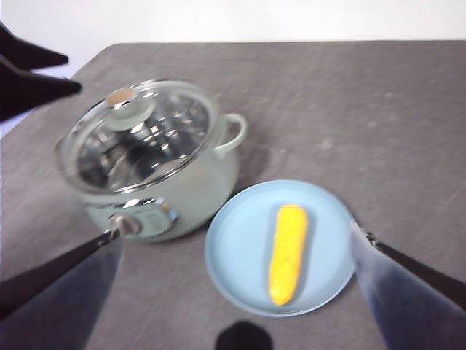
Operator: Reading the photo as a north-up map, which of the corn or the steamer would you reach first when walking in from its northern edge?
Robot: The steamer.
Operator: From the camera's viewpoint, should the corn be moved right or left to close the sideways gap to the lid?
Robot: Left.
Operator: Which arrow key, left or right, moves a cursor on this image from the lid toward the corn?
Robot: Right.
